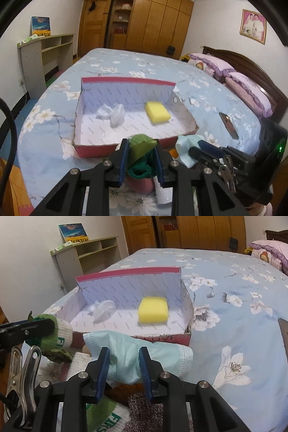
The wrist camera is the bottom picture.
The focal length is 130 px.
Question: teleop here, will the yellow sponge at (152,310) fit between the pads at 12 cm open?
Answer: yes

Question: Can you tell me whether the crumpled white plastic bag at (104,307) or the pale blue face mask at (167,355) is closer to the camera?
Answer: pale blue face mask

